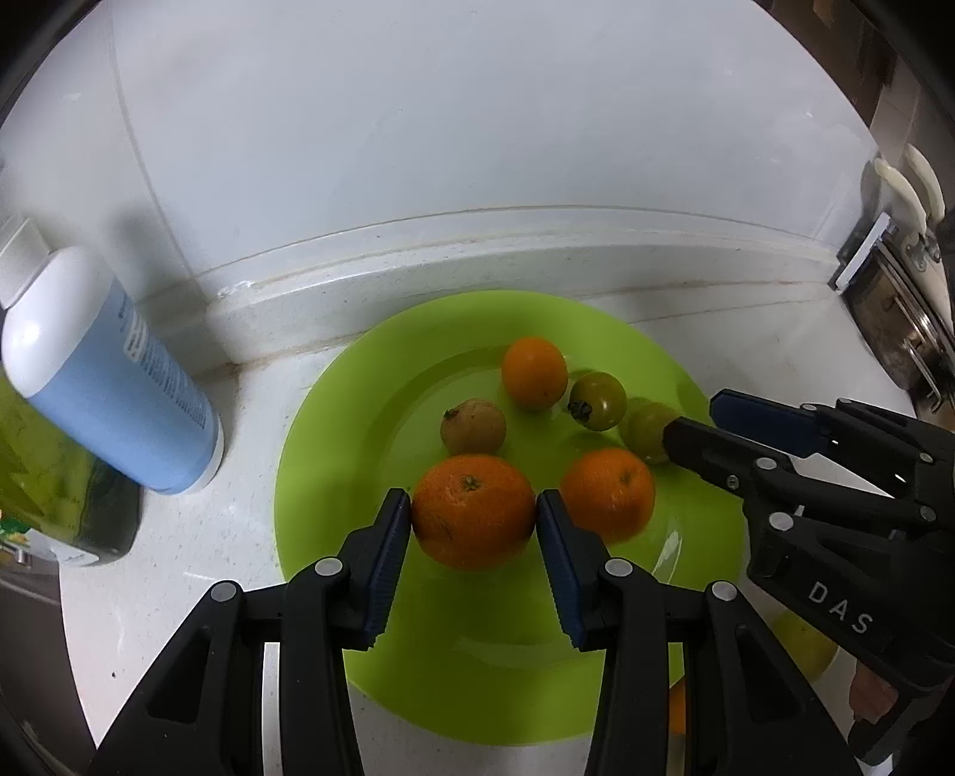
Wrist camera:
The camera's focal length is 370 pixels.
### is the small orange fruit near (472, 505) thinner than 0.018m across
nope

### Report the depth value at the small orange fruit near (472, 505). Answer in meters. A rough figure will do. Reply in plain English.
The depth of the small orange fruit near (472, 505) is 0.10m.

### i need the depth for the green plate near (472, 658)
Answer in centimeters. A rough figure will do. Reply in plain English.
The green plate near (472, 658) appears at a camera distance of 12cm.

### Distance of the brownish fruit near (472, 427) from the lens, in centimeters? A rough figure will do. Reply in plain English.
From the lens, the brownish fruit near (472, 427) is about 15cm away.

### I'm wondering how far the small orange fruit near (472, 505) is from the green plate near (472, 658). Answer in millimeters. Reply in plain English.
The distance from the green plate near (472, 658) to the small orange fruit near (472, 505) is 71mm.

